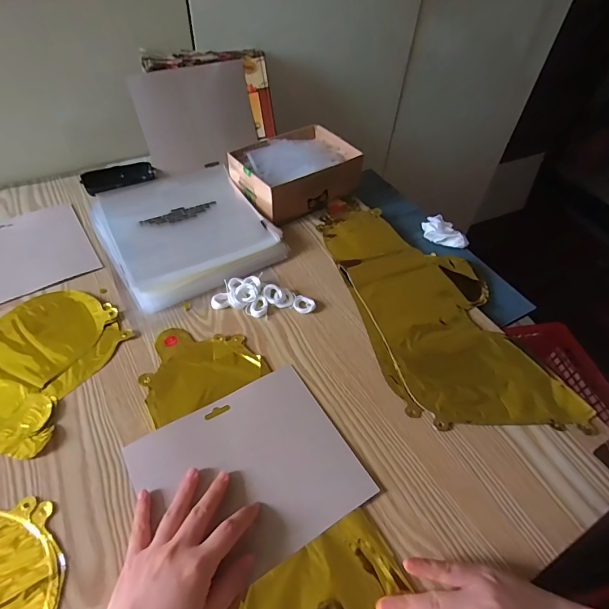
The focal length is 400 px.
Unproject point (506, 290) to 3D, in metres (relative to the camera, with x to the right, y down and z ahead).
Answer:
(0.303, -0.021, 0.600)

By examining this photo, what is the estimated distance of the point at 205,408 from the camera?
16.82 inches

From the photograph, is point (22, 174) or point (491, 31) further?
point (491, 31)

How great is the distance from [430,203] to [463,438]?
1371 mm

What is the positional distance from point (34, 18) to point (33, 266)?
0.36 meters

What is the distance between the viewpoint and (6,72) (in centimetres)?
59.6

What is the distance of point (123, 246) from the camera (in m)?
0.55

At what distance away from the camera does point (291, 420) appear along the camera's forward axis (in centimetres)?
42.4

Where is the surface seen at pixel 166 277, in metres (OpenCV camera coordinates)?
(-0.186, -0.036, 0.541)

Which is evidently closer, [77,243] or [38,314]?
[38,314]

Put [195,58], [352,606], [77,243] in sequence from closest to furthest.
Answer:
[352,606] → [77,243] → [195,58]

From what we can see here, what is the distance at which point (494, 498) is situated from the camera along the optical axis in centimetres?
38.5

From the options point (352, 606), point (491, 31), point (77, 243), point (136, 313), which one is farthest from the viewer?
point (491, 31)

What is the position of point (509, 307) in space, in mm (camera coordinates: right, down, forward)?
(286, 4, 560)

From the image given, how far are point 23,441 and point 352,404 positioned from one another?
1.100 feet

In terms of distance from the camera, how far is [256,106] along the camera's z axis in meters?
0.73

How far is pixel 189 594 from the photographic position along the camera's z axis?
0.945 ft

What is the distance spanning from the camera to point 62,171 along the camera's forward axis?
0.70 metres

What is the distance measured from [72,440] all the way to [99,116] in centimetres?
55.6

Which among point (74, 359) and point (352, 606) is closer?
point (352, 606)

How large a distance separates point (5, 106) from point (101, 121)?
0.435ft

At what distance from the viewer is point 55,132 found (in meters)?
0.67

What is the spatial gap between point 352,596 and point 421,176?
152.7cm
